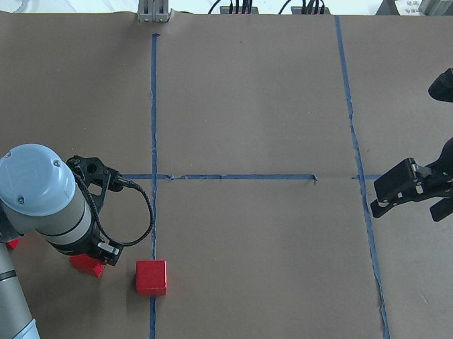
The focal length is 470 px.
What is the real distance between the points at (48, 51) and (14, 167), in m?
0.607
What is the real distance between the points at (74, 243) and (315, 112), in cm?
59.0
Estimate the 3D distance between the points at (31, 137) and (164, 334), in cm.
46.7
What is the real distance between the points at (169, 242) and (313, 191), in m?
0.292
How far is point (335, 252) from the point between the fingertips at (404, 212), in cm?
22.8
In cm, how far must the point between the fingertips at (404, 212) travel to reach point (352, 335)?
26.1
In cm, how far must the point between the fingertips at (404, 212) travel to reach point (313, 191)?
27.0
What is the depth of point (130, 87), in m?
0.974
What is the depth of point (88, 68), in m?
0.986
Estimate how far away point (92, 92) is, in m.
0.969
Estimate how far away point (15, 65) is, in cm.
98.6
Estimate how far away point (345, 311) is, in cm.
81.1
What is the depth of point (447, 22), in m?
1.035
